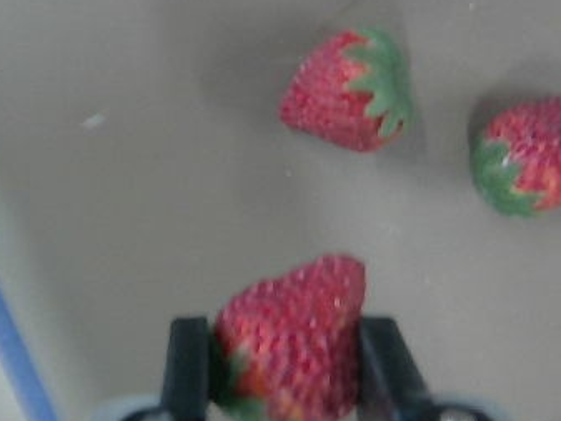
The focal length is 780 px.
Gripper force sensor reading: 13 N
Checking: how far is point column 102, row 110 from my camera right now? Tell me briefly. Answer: It's 21.7 centimeters away.
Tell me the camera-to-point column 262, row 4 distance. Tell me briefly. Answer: The camera is 21.0 centimeters from point column 262, row 4.
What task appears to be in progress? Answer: Picking up strawberries.
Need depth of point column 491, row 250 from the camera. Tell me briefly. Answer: Point column 491, row 250 sits about 25.7 centimeters away.
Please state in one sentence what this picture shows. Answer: The picture shows a gripper holding a strawberry above a grey surface on which two other strawberries lie.
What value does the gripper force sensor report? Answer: 13 N
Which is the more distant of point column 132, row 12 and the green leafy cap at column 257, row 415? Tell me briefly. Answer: It would be point column 132, row 12.
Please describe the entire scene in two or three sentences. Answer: Three red strawberries with green leafy tops are visible, one of which is held between the dark fingers of a gripper at the bottom of the view. The other two rest on a plain grey surface, and the one at the right is cut off by the edge of the picture. A blue strip is visible at the lower left.
